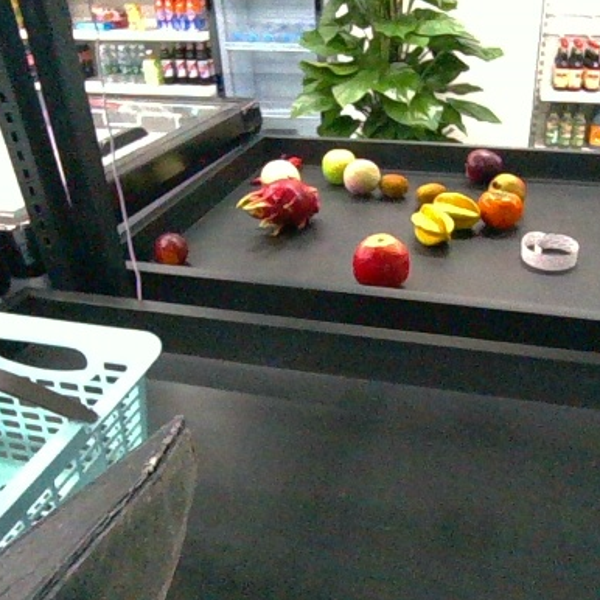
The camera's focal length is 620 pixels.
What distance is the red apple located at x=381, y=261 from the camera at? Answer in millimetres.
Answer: 994 millimeters.
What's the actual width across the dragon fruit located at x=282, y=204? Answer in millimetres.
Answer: 107 millimeters.
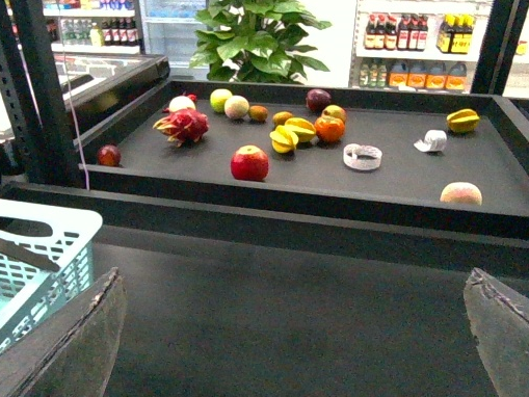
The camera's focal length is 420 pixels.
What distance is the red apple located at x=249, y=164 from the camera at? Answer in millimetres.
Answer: 994 millimeters.
